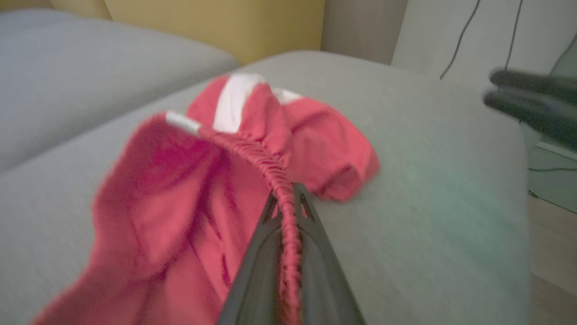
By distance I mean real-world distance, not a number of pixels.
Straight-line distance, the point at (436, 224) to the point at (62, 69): 0.732 metres.
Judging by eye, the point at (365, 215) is 0.182 metres from the camera.
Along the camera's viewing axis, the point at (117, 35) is 0.661 metres out.
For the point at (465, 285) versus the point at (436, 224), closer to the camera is the point at (465, 285).
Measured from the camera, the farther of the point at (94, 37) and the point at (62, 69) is the point at (94, 37).
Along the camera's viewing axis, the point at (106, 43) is 0.596 metres out.
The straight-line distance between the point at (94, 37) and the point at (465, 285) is 1.009 metres.
